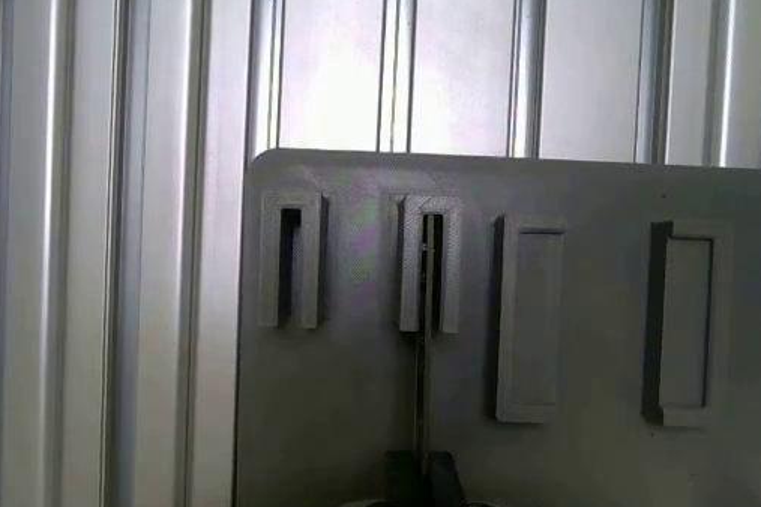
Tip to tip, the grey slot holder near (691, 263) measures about 5.8 centimeters.
